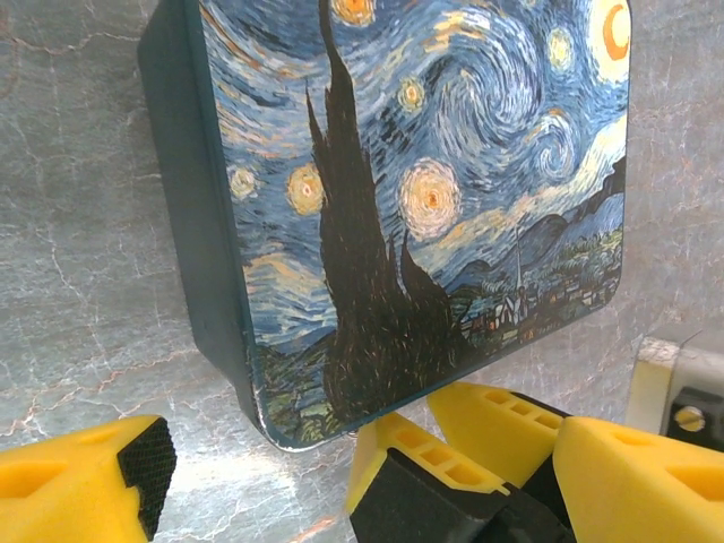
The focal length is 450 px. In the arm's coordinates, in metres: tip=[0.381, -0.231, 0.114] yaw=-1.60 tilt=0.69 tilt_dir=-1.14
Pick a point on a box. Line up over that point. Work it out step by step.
Box: pixel (393, 174)
Going straight down, the gripper lands at: (304, 395)
Gap right in the picture ≈ 0.028 m
Gap up in the picture ≈ 0.056 m
Picture right, in the arm's axes = (cos(yaw), sin(yaw)) = (cos(-1.60), sin(-1.60)) = (-0.029, -1.000)
Picture up, in the arm's axes = (-sin(yaw), cos(yaw)) = (1.000, -0.029)
Move = gap right × picture right + gap up × picture up = 0.028 × (-0.029, -1.000) + 0.056 × (1.000, -0.029) = (0.055, -0.030) m
Goal = tip + move = (0.381, -0.231) + (0.055, -0.030) = (0.436, -0.261) m
Length of the move = √(0.055² + (-0.030)²) = 0.063 m
Lined up before moving (within 0.02 m)? 0.063 ≥ 0.02, so no
